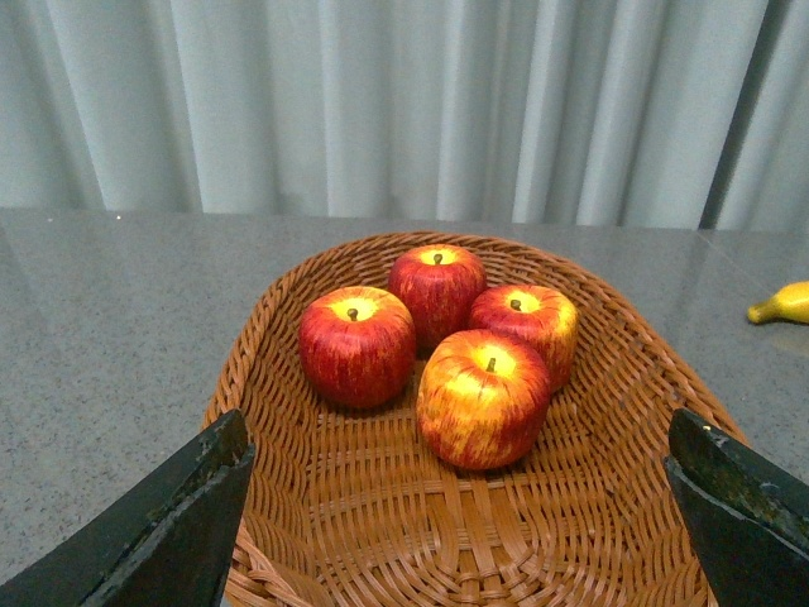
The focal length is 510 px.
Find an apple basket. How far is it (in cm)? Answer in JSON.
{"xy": [272, 380], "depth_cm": 28.2}
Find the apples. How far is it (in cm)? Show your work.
Location: (484, 396)
Edge pixels: (469, 470), (496, 332)
Span in pixels = √((496 - 469)² + (470 - 332)²) = 141 px
Actual span ≈ 7.2 cm
Distance = focal length × actual span / span in pixels = 510 × 7.2 / 141 = 26.0 cm
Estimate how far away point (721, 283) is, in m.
0.506
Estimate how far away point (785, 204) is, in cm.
64.9
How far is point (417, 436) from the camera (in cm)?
29.4
